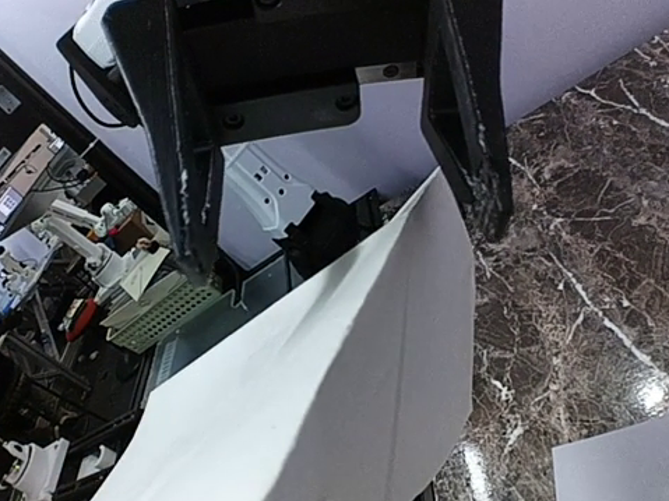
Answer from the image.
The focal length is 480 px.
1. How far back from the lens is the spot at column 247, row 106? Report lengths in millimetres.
155
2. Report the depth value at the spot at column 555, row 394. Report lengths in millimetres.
361
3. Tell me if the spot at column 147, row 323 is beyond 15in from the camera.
Yes
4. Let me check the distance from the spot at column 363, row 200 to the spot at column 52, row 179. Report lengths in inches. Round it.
25
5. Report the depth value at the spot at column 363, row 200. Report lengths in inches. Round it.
30
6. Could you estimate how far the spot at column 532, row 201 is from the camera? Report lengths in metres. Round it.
0.53
